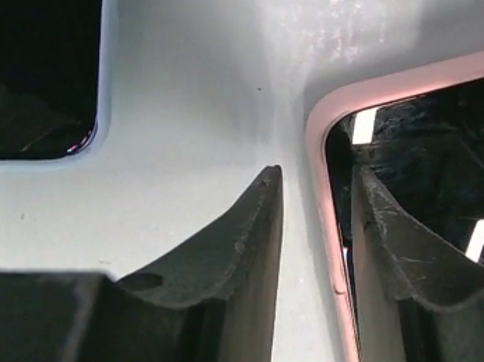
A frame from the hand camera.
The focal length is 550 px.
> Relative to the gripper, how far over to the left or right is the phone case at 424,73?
Approximately 0.031 metres to the right.
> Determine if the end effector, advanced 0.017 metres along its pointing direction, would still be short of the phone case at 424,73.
yes
